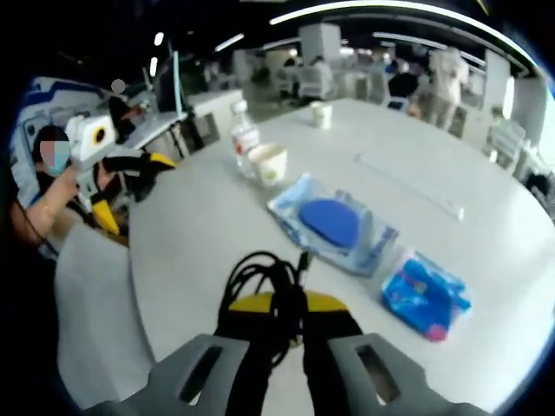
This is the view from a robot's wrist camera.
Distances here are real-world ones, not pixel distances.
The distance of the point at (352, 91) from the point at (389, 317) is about 3.67 m.
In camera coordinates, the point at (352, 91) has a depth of 2.74 m.
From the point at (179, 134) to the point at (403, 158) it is 1.90 m.
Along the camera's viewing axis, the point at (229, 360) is 0.04 m out.
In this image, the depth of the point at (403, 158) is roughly 0.41 m.
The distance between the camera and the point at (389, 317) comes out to 0.18 m.
